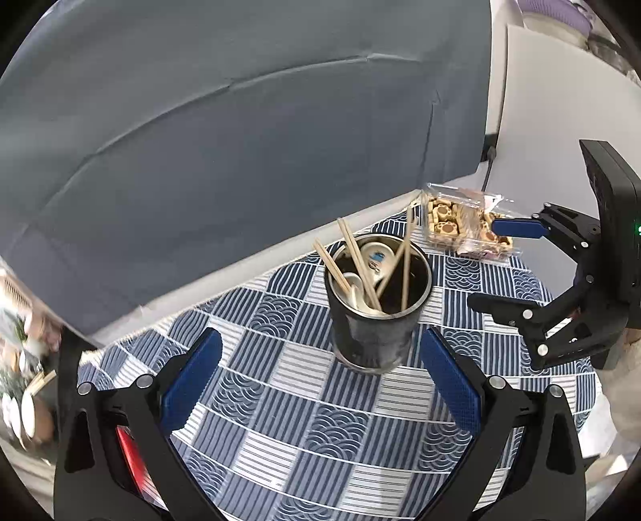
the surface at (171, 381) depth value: 7 cm
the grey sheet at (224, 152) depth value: 31 cm
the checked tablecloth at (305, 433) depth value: 27 cm
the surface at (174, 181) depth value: 30 cm
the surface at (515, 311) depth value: 12 cm
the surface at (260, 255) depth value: 47 cm
